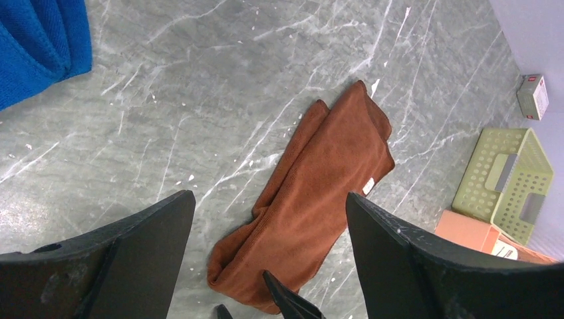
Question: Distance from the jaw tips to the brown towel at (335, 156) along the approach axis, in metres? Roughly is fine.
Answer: Approximately 0.15 m

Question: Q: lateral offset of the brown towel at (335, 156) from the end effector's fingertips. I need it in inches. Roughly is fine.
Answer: Right by 3 in

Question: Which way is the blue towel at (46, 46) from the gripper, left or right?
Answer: Left

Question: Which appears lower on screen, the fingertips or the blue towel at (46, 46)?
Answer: The fingertips

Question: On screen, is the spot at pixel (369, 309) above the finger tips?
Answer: No

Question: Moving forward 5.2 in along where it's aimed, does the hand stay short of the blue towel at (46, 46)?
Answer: No

